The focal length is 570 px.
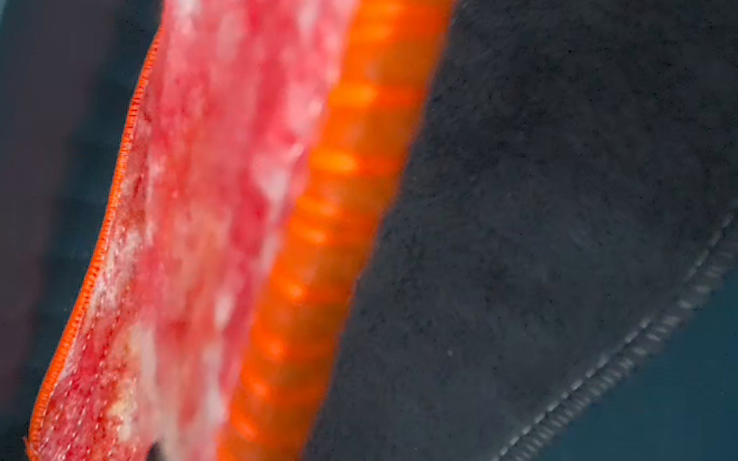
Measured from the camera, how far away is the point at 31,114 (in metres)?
0.163

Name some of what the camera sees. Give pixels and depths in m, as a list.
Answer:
- dark grey insole (610, 119): 0.162 m

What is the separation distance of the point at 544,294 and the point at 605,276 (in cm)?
1.3

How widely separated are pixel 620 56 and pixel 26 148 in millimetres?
170

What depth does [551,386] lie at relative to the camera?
16.8cm

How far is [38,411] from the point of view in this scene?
0.662 feet

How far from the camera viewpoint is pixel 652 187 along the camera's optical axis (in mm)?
160

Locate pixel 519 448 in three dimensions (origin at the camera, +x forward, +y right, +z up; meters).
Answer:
(0.171, 0.033, -0.049)

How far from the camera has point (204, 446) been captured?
2.47 inches

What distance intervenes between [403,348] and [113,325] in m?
0.099

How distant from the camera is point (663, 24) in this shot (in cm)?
15.9

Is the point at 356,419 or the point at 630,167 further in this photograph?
the point at 356,419

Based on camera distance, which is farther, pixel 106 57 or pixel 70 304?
pixel 70 304

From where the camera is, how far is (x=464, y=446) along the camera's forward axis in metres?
0.174

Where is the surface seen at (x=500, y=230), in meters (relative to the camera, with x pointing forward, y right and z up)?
(0.168, 0.031, 0.001)

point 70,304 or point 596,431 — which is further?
point 70,304

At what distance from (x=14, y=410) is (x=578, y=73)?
215 millimetres

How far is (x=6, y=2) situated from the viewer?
14.0 centimetres
